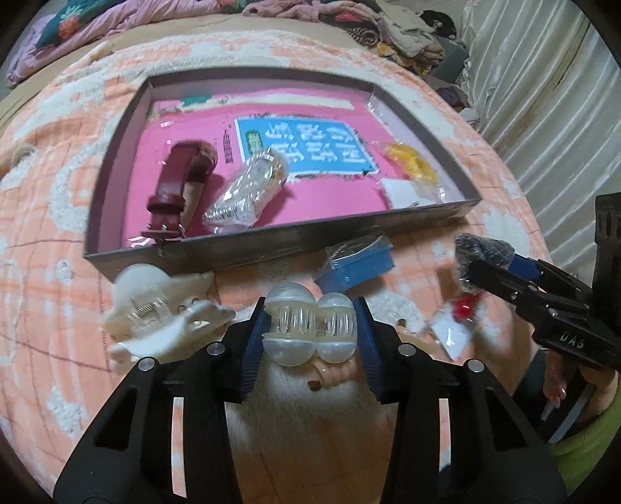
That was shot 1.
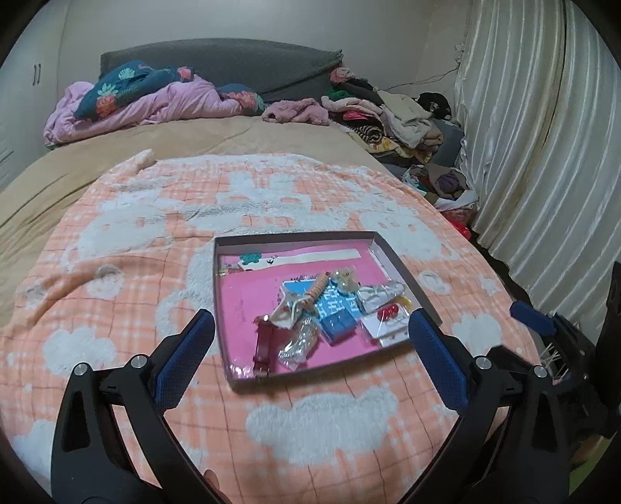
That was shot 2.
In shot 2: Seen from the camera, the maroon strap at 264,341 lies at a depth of 23.1 cm.
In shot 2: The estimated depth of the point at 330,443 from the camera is 19.6 cm.
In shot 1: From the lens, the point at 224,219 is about 12.6 cm away.
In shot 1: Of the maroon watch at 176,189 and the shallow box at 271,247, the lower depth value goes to the maroon watch.
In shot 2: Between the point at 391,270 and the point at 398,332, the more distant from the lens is the point at 391,270.
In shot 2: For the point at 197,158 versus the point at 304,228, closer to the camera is the point at 304,228.
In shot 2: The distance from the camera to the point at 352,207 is 59.5 cm.
